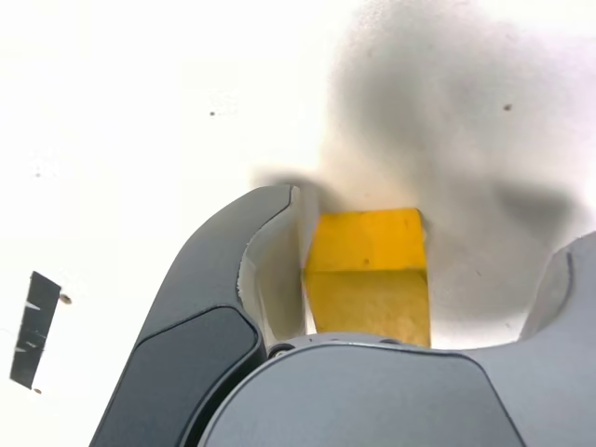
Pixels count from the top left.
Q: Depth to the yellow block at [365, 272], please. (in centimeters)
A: 12.0 cm
